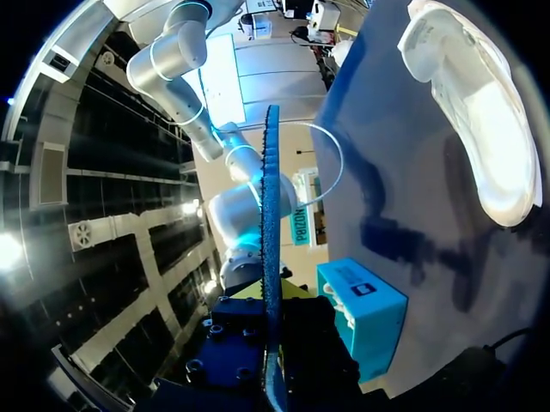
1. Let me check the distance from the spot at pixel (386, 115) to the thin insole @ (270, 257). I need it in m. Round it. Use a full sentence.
Measured point to point, the spot at pixel (386, 115) and the thin insole @ (270, 257) are 0.4 m apart.
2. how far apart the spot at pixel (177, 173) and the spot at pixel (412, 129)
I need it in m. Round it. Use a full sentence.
As the crow flies, the spot at pixel (177, 173) to the spot at pixel (412, 129) is 6.5 m.
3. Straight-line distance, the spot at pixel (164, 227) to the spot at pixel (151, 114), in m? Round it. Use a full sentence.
From the spot at pixel (164, 227) to the spot at pixel (151, 114) it is 3.6 m.
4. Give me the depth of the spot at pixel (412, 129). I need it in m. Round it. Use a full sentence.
The range from the camera to the spot at pixel (412, 129) is 0.2 m.
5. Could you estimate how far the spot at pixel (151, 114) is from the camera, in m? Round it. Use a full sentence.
The distance between the lens and the spot at pixel (151, 114) is 4.2 m.
